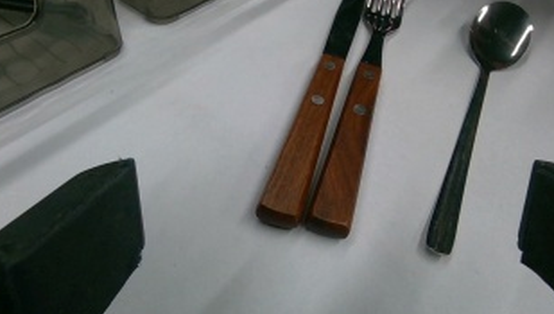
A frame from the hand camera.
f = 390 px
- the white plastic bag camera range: Not in this picture
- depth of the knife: 172 mm
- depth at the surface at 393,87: 198 mm
